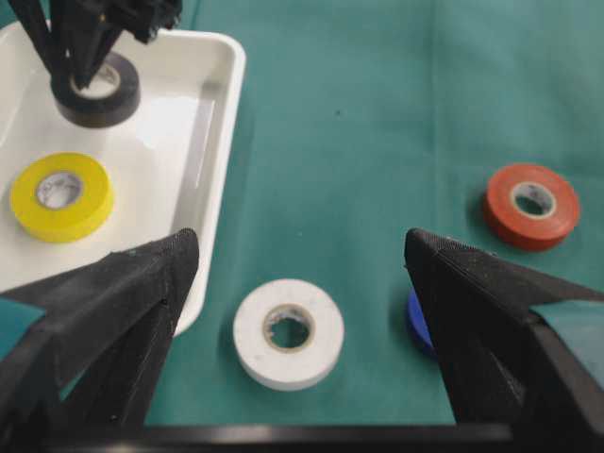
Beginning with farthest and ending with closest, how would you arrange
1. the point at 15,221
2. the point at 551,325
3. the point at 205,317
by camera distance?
the point at 15,221 → the point at 205,317 → the point at 551,325

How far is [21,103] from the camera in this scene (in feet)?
1.756

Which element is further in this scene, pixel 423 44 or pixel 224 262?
pixel 423 44

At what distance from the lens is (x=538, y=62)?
1.949ft

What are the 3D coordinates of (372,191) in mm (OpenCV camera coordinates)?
(67, -26, 502)

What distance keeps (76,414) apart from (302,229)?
361 millimetres

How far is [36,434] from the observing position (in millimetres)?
88

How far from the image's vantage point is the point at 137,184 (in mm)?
496

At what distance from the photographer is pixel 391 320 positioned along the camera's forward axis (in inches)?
17.36

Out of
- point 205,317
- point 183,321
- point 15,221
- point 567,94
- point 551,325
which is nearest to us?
point 551,325

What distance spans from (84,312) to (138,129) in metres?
0.448

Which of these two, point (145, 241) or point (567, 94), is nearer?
point (145, 241)

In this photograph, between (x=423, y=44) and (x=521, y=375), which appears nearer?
(x=521, y=375)

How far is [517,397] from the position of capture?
121 mm

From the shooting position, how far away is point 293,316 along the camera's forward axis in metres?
0.431

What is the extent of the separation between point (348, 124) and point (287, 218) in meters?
0.116

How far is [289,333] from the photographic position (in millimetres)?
428

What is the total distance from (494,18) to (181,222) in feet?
1.302

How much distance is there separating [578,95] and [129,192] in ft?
1.397

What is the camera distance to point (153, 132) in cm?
52.6

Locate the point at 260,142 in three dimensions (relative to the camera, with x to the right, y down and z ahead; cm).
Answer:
(-2.9, -6.9, 52.4)

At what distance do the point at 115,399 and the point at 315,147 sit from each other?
415mm

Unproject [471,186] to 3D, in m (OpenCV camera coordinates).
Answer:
(0.152, -0.030, 0.509)
